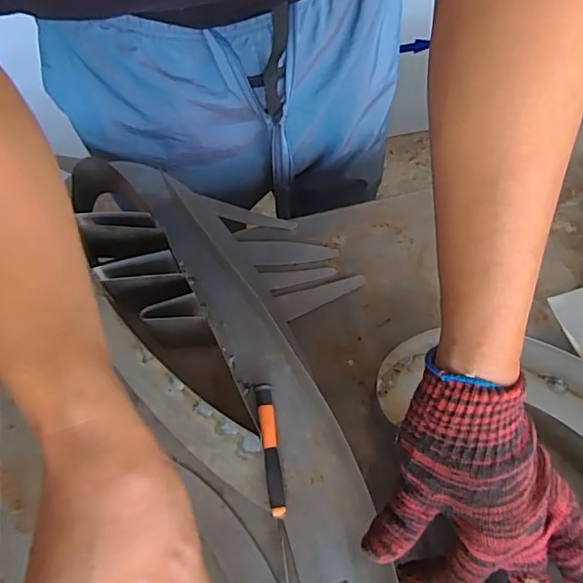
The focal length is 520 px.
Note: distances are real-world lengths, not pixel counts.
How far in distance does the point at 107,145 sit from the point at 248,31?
188 mm

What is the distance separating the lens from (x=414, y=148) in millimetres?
1488

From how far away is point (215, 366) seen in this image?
44.6 centimetres

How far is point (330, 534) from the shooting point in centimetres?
37.5

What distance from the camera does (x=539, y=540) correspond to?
300 mm

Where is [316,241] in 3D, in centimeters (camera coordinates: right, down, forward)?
(2.4, -4.7, 49.2)

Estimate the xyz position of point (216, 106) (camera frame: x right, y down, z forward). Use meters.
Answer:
(-0.072, -0.182, 0.509)

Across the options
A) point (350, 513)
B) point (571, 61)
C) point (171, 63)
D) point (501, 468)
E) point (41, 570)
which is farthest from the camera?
point (171, 63)

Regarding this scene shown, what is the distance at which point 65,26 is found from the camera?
46.7 centimetres

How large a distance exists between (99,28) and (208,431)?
1.183ft

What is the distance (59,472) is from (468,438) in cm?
20.5

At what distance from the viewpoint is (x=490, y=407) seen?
280 millimetres

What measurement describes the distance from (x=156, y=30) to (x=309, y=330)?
0.300 metres

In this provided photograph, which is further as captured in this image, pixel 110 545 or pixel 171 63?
pixel 171 63

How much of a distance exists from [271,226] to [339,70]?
0.586 ft

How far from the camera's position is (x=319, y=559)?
368mm

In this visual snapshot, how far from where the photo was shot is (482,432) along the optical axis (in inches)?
11.11

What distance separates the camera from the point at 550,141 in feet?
0.872

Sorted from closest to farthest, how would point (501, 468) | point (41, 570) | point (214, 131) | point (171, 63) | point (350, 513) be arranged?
1. point (41, 570)
2. point (501, 468)
3. point (350, 513)
4. point (171, 63)
5. point (214, 131)

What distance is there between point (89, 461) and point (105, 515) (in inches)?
0.92

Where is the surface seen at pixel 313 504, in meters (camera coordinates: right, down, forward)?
(0.017, 0.156, 0.385)

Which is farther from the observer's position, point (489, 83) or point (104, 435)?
point (489, 83)

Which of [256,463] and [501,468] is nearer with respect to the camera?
[501,468]
